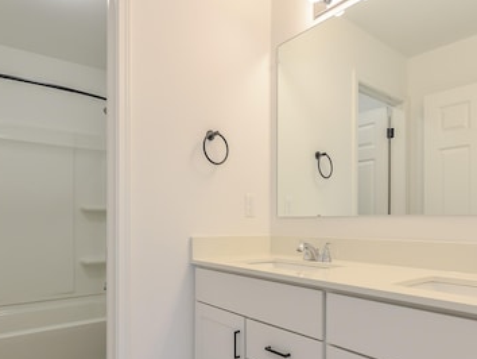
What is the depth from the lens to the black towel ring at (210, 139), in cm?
166.3
